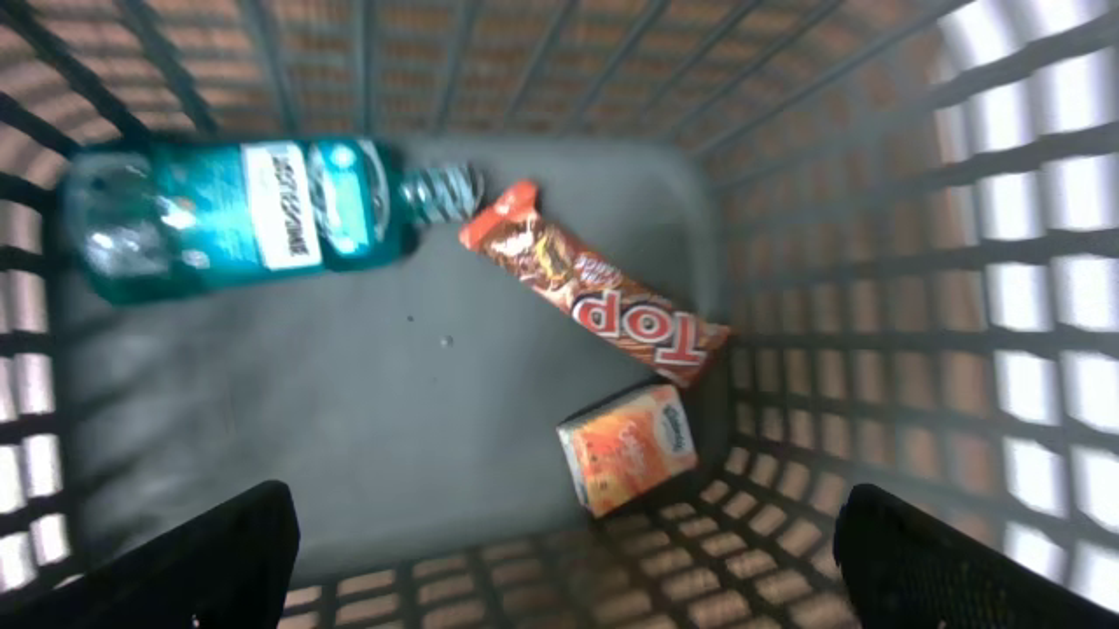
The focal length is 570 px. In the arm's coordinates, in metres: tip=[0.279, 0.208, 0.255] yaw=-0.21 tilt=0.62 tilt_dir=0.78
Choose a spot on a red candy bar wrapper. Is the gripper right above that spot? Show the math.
Red candy bar wrapper: at (595, 306)
Going straight down, the gripper lands at: (406, 394)
Error right in the image ~ 0.105 m
Error up in the image ~ 0.050 m
Image right, in the arm's axes = (cos(yaw), sin(yaw)) = (cos(-0.21), sin(-0.21)) = (0.978, -0.208)
Image up, in the arm's axes = (-sin(yaw), cos(yaw)) = (0.208, 0.978)
Move = error right * image right + error up * image up = 0.105 * (0.978, -0.208) + 0.050 * (0.208, 0.978) = (0.113, 0.027) m
Goal = tip + move = (0.279, 0.208) + (0.113, 0.027) = (0.392, 0.235) m
Distance to move = sqrt(0.113**2 + 0.027**2) = 0.116 m
Lined up (within 0.02 m)? 0.116 >= 0.02, so no
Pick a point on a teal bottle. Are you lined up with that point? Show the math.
Teal bottle: at (245, 208)
Going straight down, the gripper lands at: (406, 394)
Error right in the image ~ -0.077 m
Error up in the image ~ 0.090 m
Image right, in the arm's axes = (cos(yaw), sin(yaw)) = (cos(-0.21), sin(-0.21)) = (0.978, -0.208)
Image up, in the arm's axes = (-sin(yaw), cos(yaw)) = (0.208, 0.978)
Move = error right * image right + error up * image up = -0.077 * (0.978, -0.208) + 0.090 * (0.208, 0.978) = (-0.057, 0.104) m
Goal = tip + move = (0.279, 0.208) + (-0.057, 0.104) = (0.222, 0.312) m
Distance to move = sqrt((-0.057)**2 + 0.104**2) = 0.119 m
Lined up (within 0.02 m)? 0.119 >= 0.02, so no
